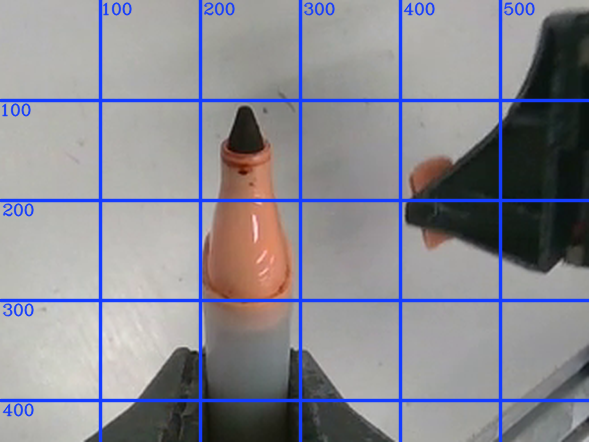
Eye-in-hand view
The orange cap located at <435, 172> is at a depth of 359 mm.
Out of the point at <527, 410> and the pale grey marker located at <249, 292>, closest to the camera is the pale grey marker located at <249, 292>.
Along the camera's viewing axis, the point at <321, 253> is 409 mm out.
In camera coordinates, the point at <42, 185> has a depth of 345 mm.
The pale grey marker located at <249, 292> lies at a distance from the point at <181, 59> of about 318 mm.
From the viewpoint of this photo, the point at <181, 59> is 400 mm away.
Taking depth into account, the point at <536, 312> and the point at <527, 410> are 66 mm apart.
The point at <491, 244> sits 322 mm from the camera.
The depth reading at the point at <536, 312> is 472 mm.
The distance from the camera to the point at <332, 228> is 416 mm.
